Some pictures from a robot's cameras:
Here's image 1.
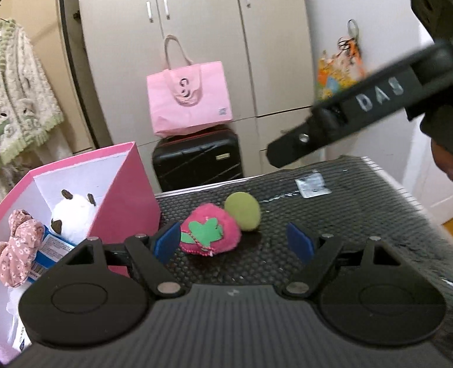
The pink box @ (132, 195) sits 20.9 cm from the camera.
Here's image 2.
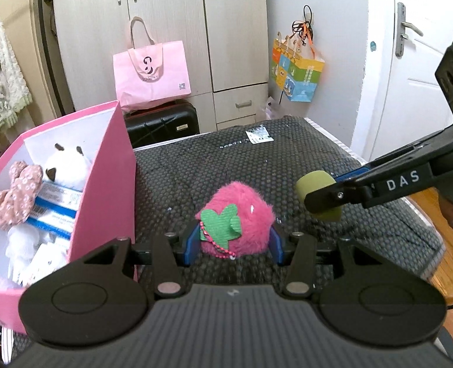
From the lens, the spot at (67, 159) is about 24.8 cm away.
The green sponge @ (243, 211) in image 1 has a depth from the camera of 24.0 cm.
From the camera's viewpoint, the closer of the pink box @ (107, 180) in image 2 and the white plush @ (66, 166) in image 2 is the pink box.
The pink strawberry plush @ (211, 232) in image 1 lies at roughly 21.5 cm from the camera.
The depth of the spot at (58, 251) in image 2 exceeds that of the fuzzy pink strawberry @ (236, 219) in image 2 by 3.9 cm.
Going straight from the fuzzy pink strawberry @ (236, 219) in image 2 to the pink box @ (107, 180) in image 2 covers 12.1 cm.
